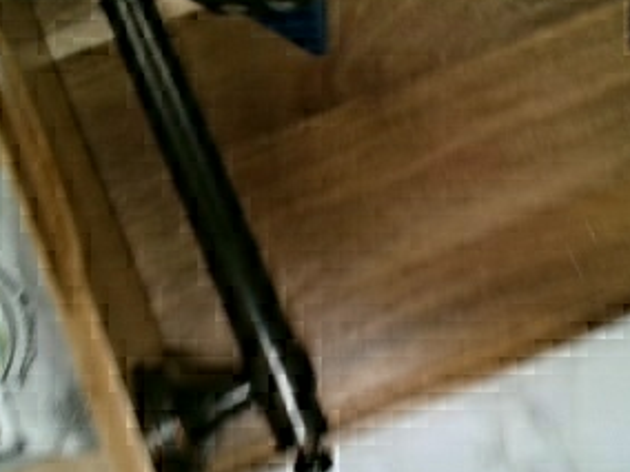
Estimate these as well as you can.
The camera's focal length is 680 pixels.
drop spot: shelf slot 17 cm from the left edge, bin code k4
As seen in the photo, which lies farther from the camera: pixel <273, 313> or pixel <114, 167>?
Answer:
Of pixel <273, 313> and pixel <114, 167>, the one farther from the camera is pixel <114, 167>.
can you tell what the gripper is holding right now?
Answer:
no, there's no clear view of the gripper holding anything.
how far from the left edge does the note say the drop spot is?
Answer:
17 cm
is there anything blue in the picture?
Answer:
yes, near the top edge
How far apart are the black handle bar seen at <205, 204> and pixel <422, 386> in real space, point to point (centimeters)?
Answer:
In the real scene, the black handle bar seen at <205, 204> and pixel <422, 386> are separated by 14.1 cm, point to point.
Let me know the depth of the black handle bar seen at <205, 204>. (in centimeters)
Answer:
The depth of the black handle bar seen at <205, 204> is 27.2 cm.
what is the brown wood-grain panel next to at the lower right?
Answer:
it's next to a pale, whitish surface.
